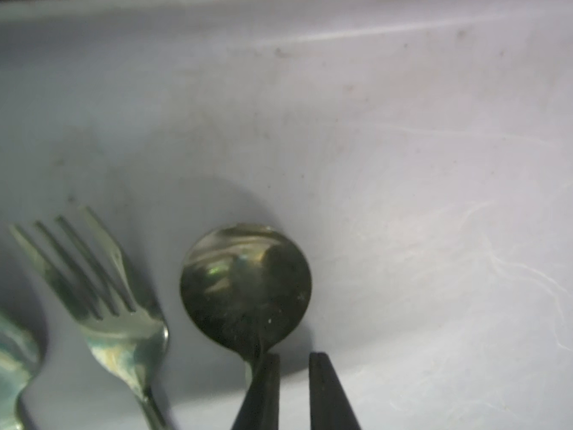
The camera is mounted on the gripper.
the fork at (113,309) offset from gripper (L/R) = left: 0.053 m
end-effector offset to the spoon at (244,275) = left: 0.014 m; up: 0.033 m; forward: 0.003 m
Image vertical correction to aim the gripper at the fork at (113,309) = up
